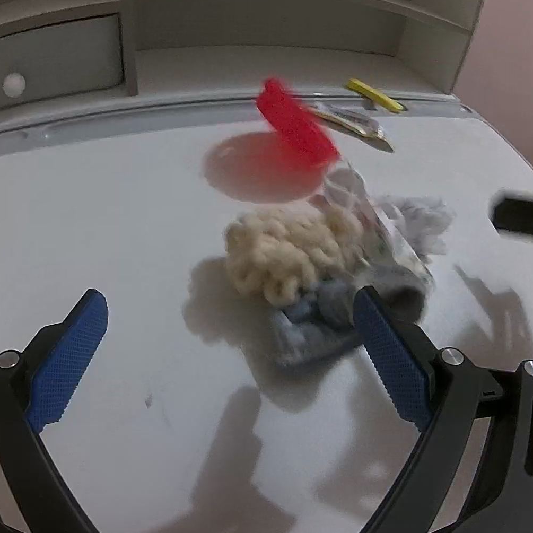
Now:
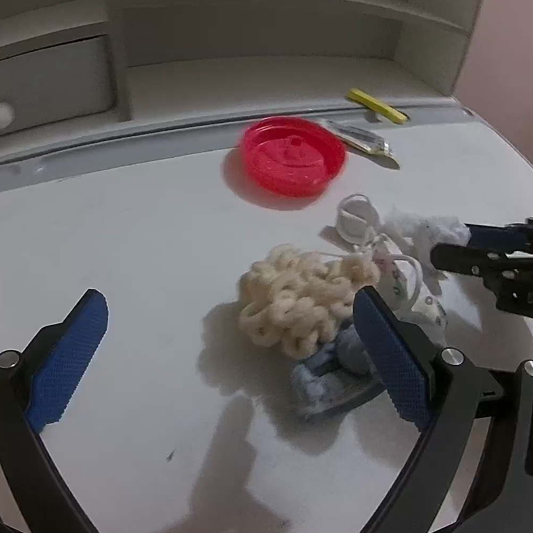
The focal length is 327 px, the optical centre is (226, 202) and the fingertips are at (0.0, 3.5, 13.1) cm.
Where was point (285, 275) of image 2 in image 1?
[268, 223]
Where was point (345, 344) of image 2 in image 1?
[326, 296]
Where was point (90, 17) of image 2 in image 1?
out of view
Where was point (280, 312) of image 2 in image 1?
[261, 254]
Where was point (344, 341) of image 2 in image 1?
[325, 292]
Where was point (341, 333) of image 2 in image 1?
[324, 286]
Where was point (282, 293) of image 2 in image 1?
[264, 237]
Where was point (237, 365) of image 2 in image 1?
[220, 313]
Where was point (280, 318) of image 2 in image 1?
[261, 260]
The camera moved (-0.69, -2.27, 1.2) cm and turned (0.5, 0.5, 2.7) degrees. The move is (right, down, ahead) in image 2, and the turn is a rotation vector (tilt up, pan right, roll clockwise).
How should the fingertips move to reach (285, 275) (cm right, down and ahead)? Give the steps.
Same point in image 1: (268, 223)
Lens distortion: small
Corrected for the turn = (268, 223) rotated by (-0.5, -0.5, -2.7) degrees = (266, 224)
Disparity in y = 224 − 275 = -51 px
Pixels from centre = 224 − 202 = 22 px
Depth = (focal length × move down − pixels from centre × move ahead) ÷ disparity = (327 × (-2.27) − 22 × 1.2) ÷ (-51) = (-742.29 − 26.4) ÷ (-51) = -768.69 ÷ (-51) = 15.1 cm
Right of the camera = (x − centre x) × depth ÷ focal length = (285 − 226) × 15.1 ÷ 327 = 2.7 cm
Down from the camera = (y − centre y) × depth ÷ focal length = (275 − 202) × 15.1 ÷ 327 = 3.4 cm
Offset = (right, down, depth) − fingertips = (2.7, 3.4, 15.1) − (0.0, 3.5, 13.1) = (2.7, -0.1, 2.0) cm
If I closed now, would that point be between the fingertips? no
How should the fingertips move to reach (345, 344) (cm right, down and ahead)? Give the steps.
Same point in image 1: (326, 296)
Lens distortion: too large to triangulate
Depth ≈ 13.1 cm
Right of the camera ≈ 5.4 cm
Down from the camera ≈ 6.5 cm
Offset = (right, down, depth) − fingertips = (5.4, 6.5, 13.1) − (0.0, 3.5, 13.1) = (5.4, 3.0, 0.0) cm
If I closed now, would that point be between the fingertips? no
